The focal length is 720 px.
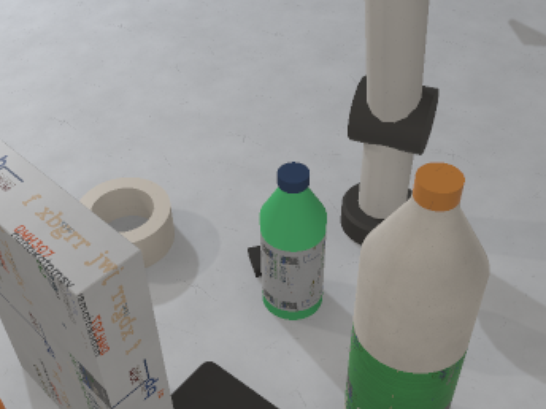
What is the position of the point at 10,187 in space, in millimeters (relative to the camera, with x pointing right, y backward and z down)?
(-193, -509, -12)

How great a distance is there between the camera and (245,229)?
2.876ft

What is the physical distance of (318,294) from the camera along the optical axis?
0.77 metres

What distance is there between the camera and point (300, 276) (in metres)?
0.73

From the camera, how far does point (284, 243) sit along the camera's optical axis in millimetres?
696

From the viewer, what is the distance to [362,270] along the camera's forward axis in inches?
20.65

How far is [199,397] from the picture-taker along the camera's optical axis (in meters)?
0.70

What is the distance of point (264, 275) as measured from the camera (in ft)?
2.48

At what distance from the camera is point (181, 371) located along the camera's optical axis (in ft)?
2.40

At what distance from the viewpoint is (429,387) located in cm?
56.7

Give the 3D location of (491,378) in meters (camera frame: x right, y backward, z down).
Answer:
(0.209, -0.729, 0.168)
